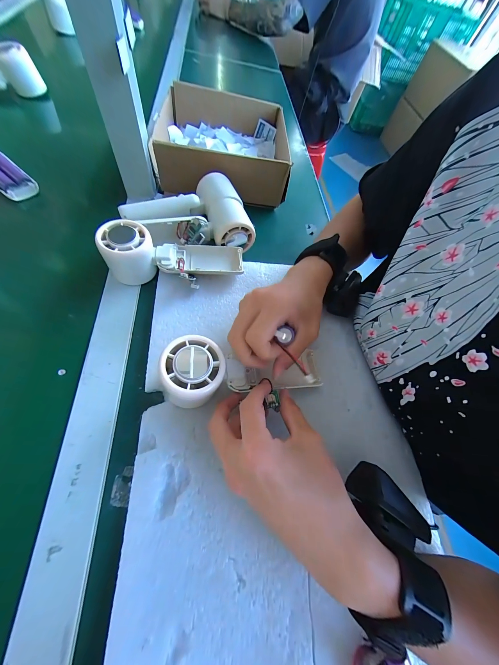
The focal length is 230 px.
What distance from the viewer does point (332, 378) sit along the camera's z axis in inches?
10.28

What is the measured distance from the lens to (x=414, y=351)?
0.747ft

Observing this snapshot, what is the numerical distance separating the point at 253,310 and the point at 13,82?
26.69 inches

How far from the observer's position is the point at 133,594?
0.532 ft

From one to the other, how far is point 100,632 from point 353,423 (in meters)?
0.299

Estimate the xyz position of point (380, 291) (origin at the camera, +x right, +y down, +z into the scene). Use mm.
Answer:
(135, -42, 236)

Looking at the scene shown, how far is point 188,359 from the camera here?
7.74 inches

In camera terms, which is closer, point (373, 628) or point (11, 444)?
point (373, 628)

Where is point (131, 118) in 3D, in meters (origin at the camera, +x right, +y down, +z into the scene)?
(-0.141, -0.256, 0.274)

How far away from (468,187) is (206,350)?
0.809 feet

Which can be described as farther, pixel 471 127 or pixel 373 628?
pixel 471 127

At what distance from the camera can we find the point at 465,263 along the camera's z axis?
183 millimetres

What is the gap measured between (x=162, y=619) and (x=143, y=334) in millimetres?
234

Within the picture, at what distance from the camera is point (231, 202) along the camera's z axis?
31.2cm

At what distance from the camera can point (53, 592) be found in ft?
0.548

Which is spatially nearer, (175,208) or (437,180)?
(437,180)

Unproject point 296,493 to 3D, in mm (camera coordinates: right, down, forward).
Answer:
(31, 104, 148)

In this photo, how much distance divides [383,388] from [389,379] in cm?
1.3

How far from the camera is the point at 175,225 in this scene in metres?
0.295

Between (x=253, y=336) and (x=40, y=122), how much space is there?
0.704 meters

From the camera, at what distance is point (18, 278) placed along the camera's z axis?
582 mm

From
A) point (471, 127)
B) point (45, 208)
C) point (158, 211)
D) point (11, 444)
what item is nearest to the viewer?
point (471, 127)

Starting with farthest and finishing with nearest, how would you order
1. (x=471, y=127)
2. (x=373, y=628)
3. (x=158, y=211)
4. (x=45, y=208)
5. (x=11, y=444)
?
(x=45, y=208), (x=11, y=444), (x=158, y=211), (x=471, y=127), (x=373, y=628)
